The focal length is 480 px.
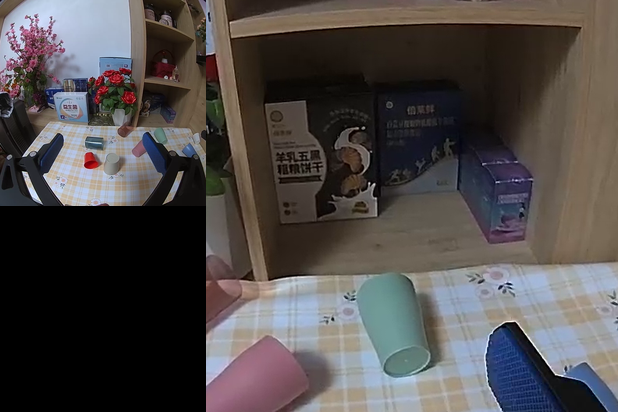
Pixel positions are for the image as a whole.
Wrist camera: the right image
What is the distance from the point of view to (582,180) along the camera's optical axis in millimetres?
636

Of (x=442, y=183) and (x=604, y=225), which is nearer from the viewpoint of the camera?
(x=604, y=225)

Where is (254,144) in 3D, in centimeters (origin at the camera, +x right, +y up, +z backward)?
(-19.6, 7.8, -57.9)

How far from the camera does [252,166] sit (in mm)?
565

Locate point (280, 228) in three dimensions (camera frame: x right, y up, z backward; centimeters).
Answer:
(-22.1, -3.9, -79.3)

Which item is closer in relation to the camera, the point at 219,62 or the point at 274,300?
the point at 219,62

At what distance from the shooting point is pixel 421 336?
50.1 cm

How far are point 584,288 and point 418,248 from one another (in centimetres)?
27.1

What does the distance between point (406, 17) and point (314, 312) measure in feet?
1.213

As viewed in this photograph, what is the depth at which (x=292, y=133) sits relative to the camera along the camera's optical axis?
0.739 meters

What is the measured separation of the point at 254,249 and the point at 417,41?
1.607 ft

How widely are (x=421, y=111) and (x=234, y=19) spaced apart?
43.3cm

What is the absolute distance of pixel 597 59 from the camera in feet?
1.823

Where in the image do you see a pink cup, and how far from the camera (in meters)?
(251, 389), 0.413 meters

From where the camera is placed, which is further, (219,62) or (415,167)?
(415,167)

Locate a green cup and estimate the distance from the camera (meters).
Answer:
(394, 324), 0.504 meters

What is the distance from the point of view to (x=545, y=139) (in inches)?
26.88

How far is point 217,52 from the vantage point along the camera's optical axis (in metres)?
0.464

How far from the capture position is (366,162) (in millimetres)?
793
